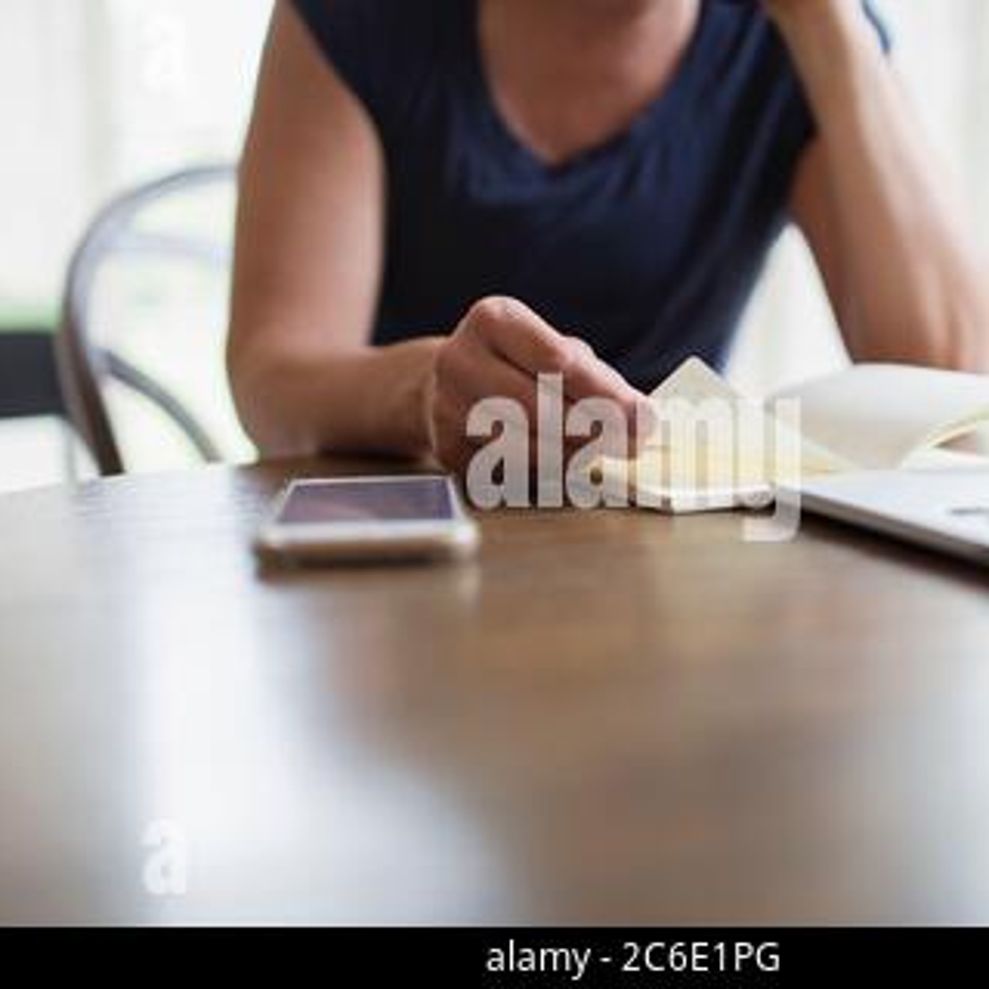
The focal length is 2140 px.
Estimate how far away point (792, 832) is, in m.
0.821
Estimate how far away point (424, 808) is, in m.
0.839
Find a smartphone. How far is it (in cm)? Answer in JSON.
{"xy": [369, 520], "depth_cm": 117.7}
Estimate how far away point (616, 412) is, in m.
1.298
